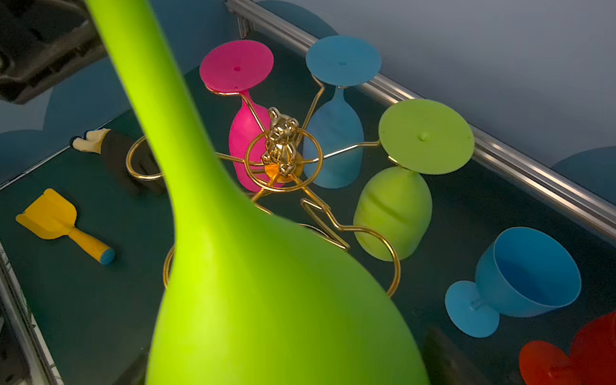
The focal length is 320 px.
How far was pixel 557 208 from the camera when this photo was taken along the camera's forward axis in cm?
58.4

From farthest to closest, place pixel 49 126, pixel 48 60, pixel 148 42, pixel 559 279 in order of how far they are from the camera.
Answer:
1. pixel 49 126
2. pixel 559 279
3. pixel 48 60
4. pixel 148 42

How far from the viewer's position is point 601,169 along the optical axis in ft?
1.657

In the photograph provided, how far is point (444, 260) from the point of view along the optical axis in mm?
534

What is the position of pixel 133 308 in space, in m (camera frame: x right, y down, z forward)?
(-0.270, 0.165, 0.489)

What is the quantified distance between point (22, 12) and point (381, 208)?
0.984ft

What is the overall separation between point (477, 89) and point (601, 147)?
0.186 metres

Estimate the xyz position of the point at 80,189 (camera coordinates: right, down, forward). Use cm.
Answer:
(-44.2, -0.7, 59.1)

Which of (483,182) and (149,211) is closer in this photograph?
(149,211)

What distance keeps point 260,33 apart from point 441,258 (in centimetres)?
69.5

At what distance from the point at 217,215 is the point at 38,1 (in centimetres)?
11.2

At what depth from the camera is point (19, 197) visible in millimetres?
583

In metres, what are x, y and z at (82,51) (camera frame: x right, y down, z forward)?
(-0.094, -0.055, 0.123)

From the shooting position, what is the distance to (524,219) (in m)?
0.573

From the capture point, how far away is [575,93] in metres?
0.464

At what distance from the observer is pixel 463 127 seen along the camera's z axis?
0.269 metres

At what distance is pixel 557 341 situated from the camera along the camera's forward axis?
1.574ft

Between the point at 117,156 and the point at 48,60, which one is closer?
the point at 48,60

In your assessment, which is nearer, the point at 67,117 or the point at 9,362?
the point at 9,362

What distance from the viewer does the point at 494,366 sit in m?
0.462

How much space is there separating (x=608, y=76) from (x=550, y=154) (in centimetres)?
14.1

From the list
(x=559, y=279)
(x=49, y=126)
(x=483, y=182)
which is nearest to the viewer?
(x=559, y=279)

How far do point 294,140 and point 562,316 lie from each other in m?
0.496
